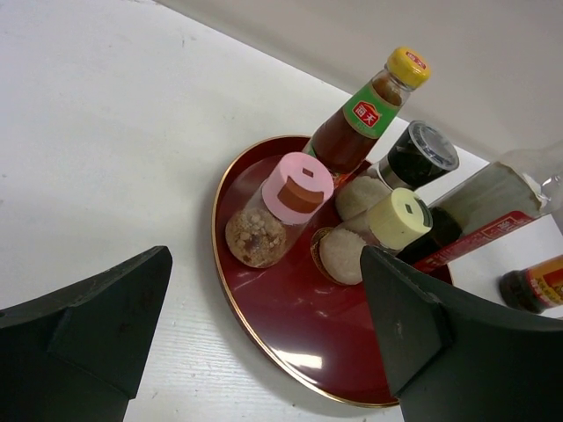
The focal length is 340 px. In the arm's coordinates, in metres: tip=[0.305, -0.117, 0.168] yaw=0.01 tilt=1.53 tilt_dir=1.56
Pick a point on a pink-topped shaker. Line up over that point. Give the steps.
Pink-topped shaker: at (262, 230)
Where the gripper would land: (174, 346)
Offset right in the image ≈ 0.044 m
Offset up in the image ≈ 0.084 m
Image right, in the arm's axes = (cos(yaw), sin(yaw)) = (cos(0.01), sin(0.01)) = (1.000, 0.010)
Image up, in the arm's axes = (-sin(yaw), cos(yaw)) = (-0.010, 1.000)
Move = offset right × image right + offset up × image up = 0.044 × (1.000, 0.010) + 0.084 × (-0.010, 1.000) = (0.043, 0.084) m
Target = tip + move = (0.305, -0.117) + (0.043, 0.084) = (0.348, -0.033) m
Length of the move = √(0.043² + 0.084²) = 0.094 m
Lined up before the move (within 0.02 m)? 0.094 ≥ 0.02, so no
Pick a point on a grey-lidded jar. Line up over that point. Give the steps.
Grey-lidded jar: at (423, 156)
Where the gripper would land: (174, 346)
Offset right in the image ≈ 0.166 m
Offset up in the image ≈ 0.154 m
Image right, in the arm's axes = (cos(yaw), sin(yaw)) = (cos(0.01), sin(0.01)) = (1.000, 0.010)
Image up, in the arm's axes = (-sin(yaw), cos(yaw)) = (-0.010, 1.000)
Move = offset right × image right + offset up × image up = 0.166 × (1.000, 0.010) + 0.154 × (-0.010, 1.000) = (0.164, 0.156) m
Target = tip + move = (0.305, -0.117) + (0.164, 0.156) = (0.469, 0.039) m
Length of the move = √(0.164² + 0.156²) = 0.226 m
Lined up before the move (within 0.02 m)? 0.226 ≥ 0.02, so no
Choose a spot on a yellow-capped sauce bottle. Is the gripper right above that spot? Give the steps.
Yellow-capped sauce bottle: at (340, 144)
Where the gripper would land: (174, 346)
Offset right in the image ≈ 0.089 m
Offset up in the image ≈ 0.151 m
Image right, in the arm's axes = (cos(yaw), sin(yaw)) = (cos(0.01), sin(0.01)) = (1.000, 0.010)
Image up, in the arm's axes = (-sin(yaw), cos(yaw)) = (-0.010, 1.000)
Move = offset right × image right + offset up × image up = 0.089 × (1.000, 0.010) + 0.151 × (-0.010, 1.000) = (0.087, 0.152) m
Target = tip + move = (0.305, -0.117) + (0.087, 0.152) = (0.392, 0.035) m
Length of the move = √(0.087² + 0.152²) = 0.175 m
Lined up (within 0.02 m)? 0.175 ≥ 0.02, so no
